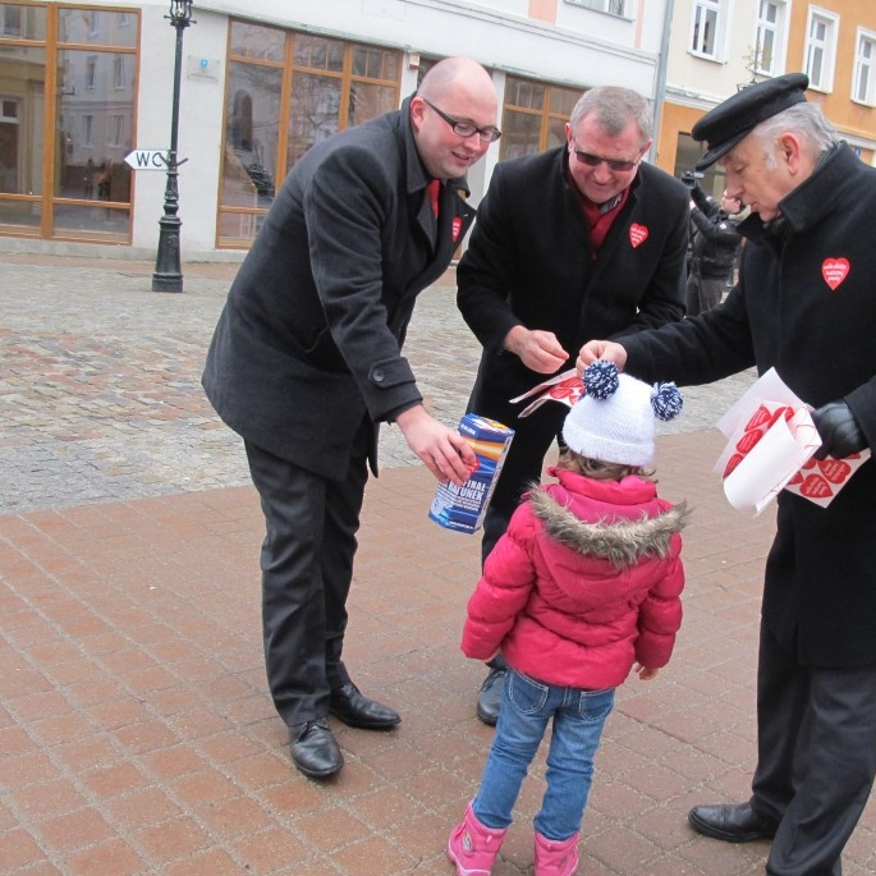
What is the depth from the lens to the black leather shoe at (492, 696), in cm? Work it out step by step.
Opposite edges: (495, 666), (484, 725)
Real size across the line of sight ≈ 19.6 cm
Apparent size = √((495 - 484)² + (725 - 666)²) = 60 px
Focal length ≈ 1130 px
Depth = focal length × real size / apparent size = 1130 × 19.6 / 60 = 369.1 cm
